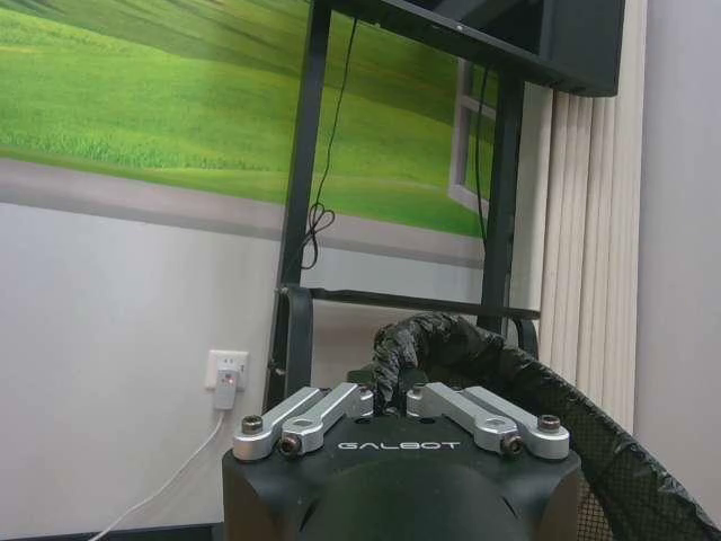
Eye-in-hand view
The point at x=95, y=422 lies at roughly 0.880 m from the camera.
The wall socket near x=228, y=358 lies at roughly 0.964 m from the camera.
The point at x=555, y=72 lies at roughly 1.030 m from the camera.
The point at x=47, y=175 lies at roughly 0.861 m from the camera.
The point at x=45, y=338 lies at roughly 0.855 m from the camera.
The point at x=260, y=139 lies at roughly 1.009 m from the camera.
